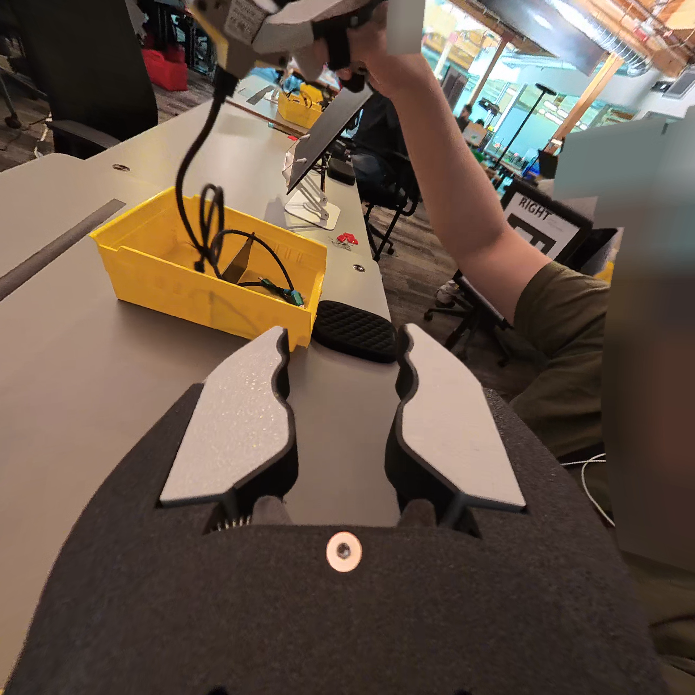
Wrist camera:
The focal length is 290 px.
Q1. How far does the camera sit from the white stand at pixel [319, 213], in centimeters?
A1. 95.6 centimeters.

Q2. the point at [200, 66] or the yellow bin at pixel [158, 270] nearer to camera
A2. The yellow bin at pixel [158, 270].

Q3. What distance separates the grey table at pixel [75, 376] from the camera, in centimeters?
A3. 33.3 centimeters.

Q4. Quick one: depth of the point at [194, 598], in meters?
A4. 0.044 meters.

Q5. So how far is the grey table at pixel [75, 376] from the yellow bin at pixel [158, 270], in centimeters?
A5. 15.4 centimeters.

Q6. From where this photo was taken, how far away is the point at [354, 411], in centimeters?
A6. 44.9 centimeters.

